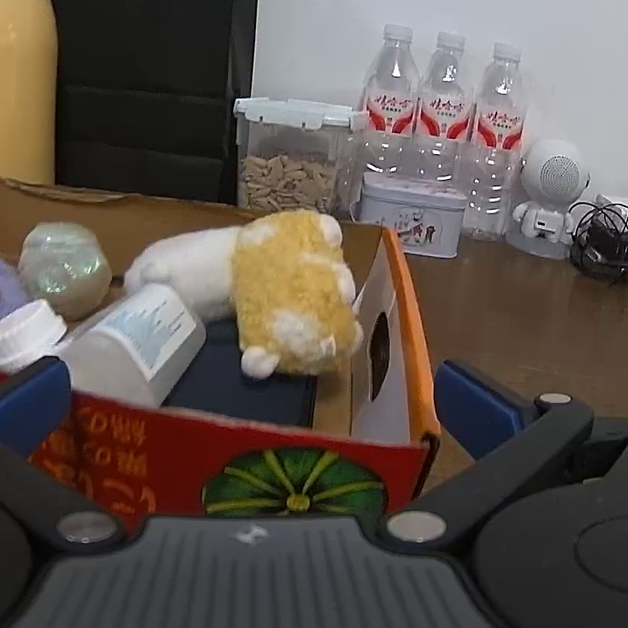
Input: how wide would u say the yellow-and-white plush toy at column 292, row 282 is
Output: Just about 2.2 in.
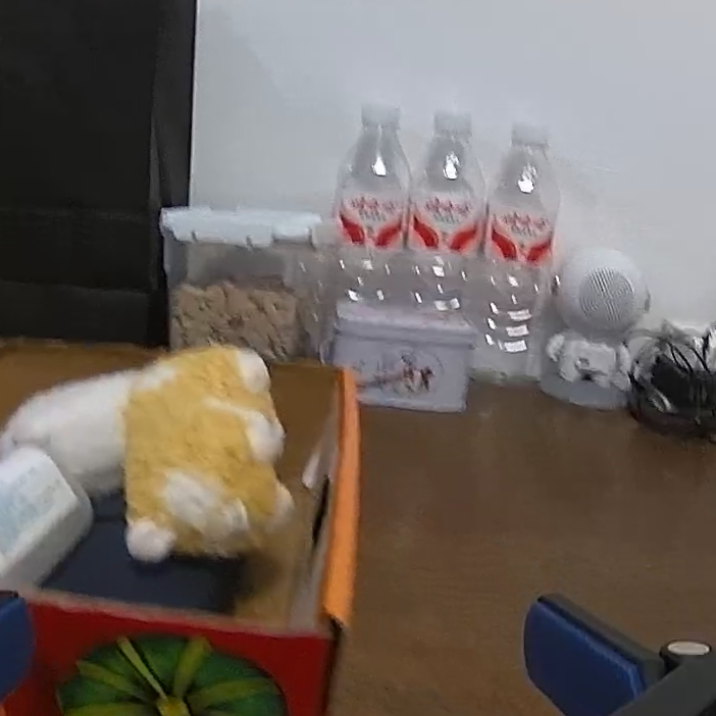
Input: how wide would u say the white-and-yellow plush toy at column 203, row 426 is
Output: Just about 2.2 in.
